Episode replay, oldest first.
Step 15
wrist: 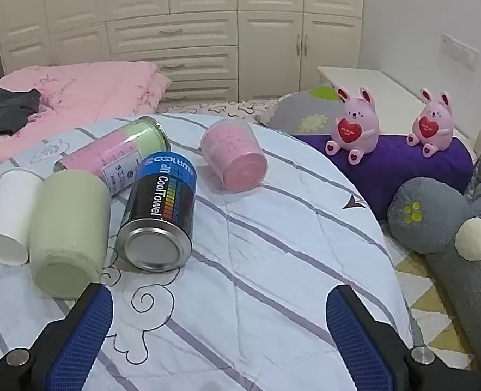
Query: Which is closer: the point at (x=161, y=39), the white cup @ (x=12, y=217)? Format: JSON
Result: {"estimate": "white cup @ (x=12, y=217)"}
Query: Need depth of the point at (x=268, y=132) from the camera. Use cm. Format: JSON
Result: {"estimate_cm": 49.9}
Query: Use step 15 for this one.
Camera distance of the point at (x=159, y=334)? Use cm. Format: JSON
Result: {"estimate_cm": 23.5}
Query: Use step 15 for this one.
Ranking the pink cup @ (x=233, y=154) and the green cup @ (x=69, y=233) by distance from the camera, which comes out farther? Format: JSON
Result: {"estimate": "pink cup"}
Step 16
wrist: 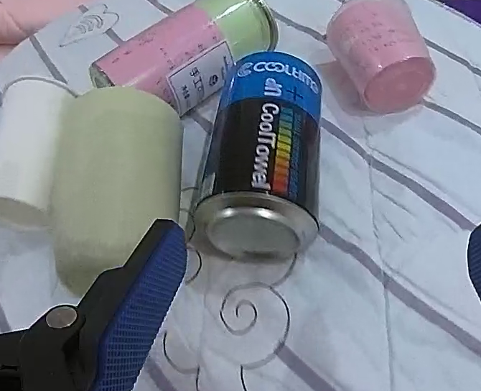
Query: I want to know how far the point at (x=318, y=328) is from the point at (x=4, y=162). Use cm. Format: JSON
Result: {"estimate_cm": 20.8}
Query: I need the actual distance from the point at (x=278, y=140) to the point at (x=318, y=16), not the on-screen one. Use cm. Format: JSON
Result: {"estimate_cm": 20.7}
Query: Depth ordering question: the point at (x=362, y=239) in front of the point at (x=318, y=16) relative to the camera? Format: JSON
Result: {"estimate": true}
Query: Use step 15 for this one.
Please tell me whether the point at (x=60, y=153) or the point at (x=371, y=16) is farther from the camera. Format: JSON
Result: {"estimate": "point at (x=371, y=16)"}
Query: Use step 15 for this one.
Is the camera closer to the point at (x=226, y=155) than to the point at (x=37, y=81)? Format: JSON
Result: {"estimate": true}
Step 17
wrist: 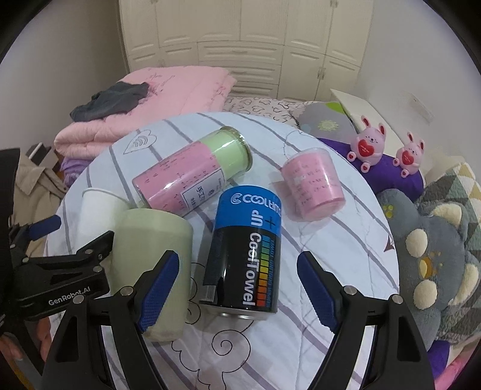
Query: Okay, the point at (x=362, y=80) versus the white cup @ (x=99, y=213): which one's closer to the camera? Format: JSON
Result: {"estimate": "white cup @ (x=99, y=213)"}
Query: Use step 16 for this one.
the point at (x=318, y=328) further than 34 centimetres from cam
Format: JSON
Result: {"estimate": false}
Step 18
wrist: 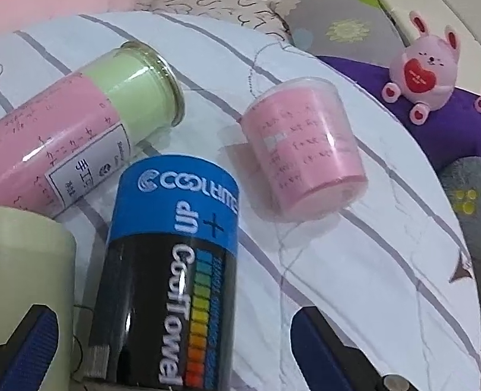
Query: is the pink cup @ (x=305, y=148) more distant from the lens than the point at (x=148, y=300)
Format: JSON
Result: {"estimate": true}
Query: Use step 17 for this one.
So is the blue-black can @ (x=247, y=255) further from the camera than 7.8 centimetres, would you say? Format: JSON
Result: {"estimate": true}
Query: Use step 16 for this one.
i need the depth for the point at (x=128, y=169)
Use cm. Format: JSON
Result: {"estimate_cm": 22.2}
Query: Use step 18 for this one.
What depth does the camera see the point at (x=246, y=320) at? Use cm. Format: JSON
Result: {"estimate_cm": 19.1}
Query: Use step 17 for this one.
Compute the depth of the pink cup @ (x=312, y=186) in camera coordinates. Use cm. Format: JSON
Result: {"estimate_cm": 18.4}
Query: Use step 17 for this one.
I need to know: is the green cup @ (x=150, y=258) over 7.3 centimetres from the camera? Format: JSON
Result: {"estimate": true}
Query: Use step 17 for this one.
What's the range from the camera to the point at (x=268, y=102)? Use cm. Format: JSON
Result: {"estimate_cm": 125.3}
